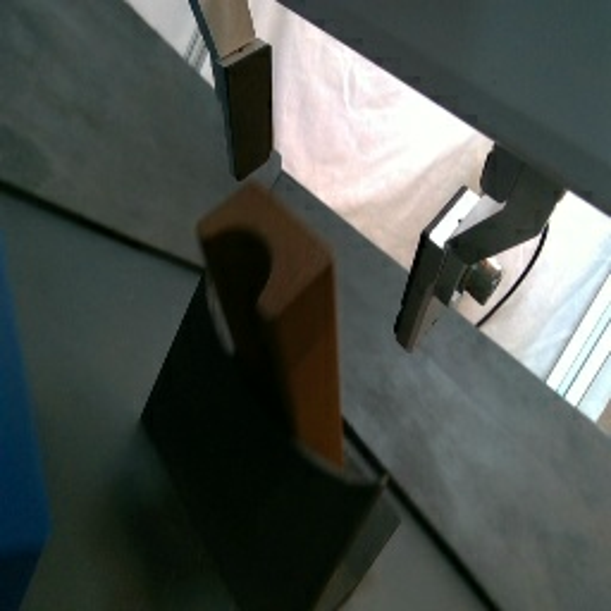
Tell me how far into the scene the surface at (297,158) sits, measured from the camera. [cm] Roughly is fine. roughly 74 cm
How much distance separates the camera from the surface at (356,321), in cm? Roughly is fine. roughly 46 cm
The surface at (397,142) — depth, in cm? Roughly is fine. roughly 64 cm
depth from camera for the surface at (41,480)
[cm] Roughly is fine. roughly 9 cm
